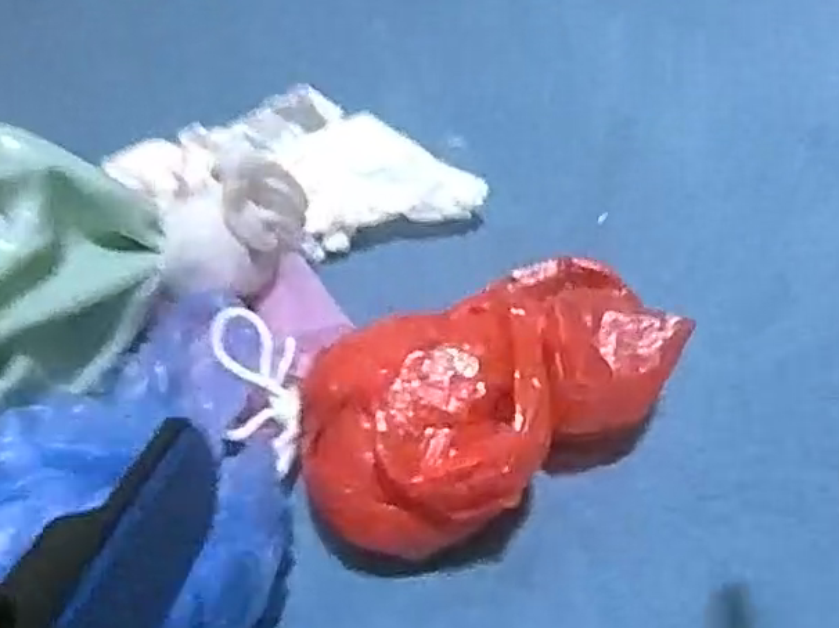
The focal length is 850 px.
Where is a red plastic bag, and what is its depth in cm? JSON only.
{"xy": [427, 418], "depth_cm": 15.6}
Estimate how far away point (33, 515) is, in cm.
12.8
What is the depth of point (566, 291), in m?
0.191
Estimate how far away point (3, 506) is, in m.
0.131
